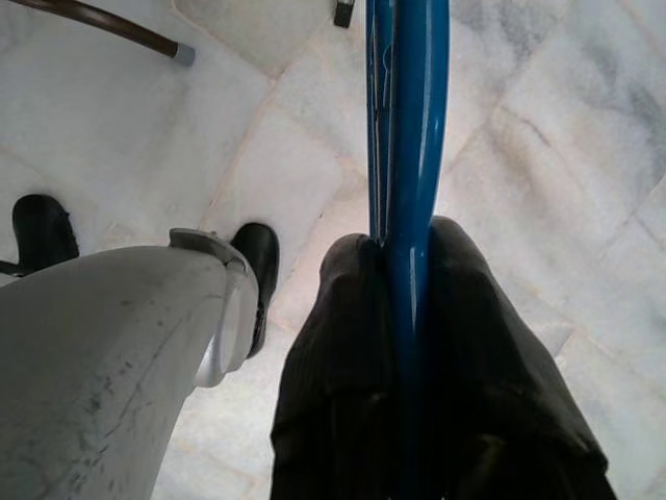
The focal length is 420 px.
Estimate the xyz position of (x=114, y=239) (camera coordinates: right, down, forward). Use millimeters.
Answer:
(-310, -5, 586)

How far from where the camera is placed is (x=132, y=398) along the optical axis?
119 millimetres

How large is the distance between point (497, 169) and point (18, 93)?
677mm

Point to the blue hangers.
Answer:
(408, 125)

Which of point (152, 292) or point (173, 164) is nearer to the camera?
point (152, 292)

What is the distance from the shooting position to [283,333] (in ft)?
2.017

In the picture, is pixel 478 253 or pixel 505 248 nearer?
pixel 478 253

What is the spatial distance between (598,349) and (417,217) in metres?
0.757

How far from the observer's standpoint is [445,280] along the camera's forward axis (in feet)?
0.227

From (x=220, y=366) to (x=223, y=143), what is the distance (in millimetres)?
353

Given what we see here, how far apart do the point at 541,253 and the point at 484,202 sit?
125 mm

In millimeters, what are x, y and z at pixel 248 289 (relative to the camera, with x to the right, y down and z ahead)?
(-78, 41, 371)

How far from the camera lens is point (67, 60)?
1.851 feet

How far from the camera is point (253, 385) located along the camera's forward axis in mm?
623

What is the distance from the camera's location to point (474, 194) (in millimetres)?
628

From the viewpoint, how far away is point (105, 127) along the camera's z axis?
575 millimetres

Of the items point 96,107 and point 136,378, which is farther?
point 96,107

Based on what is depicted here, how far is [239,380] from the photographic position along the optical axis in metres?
0.620
